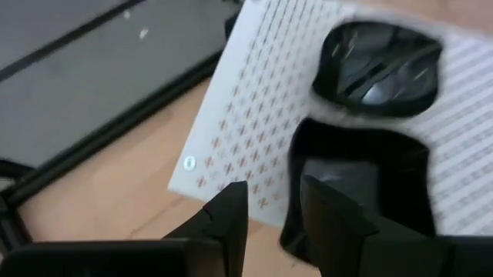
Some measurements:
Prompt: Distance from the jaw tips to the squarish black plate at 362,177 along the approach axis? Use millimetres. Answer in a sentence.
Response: The forward distance from the fingertips along the tool axis to the squarish black plate at 362,177 is 48 millimetres.

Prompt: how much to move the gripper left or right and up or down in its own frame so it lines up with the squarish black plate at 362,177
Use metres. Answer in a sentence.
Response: The alignment correction needed for the squarish black plate at 362,177 in gripper coordinates is 0.064 metres right and 0.022 metres down.

